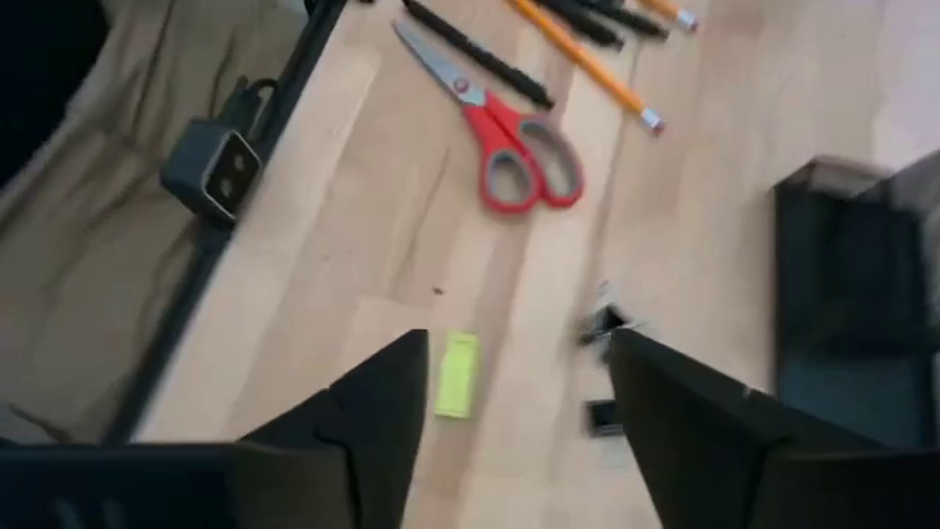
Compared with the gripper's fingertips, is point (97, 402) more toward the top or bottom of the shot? Bottom.
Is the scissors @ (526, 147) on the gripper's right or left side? Right.
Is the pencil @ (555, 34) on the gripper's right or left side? Right.
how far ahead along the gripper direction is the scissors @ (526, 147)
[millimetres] About 238 mm.
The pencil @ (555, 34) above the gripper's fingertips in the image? Yes.
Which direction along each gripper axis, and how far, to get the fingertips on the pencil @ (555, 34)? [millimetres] 54 mm right, 95 mm up and 311 mm forward.
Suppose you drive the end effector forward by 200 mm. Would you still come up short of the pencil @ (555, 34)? Yes.
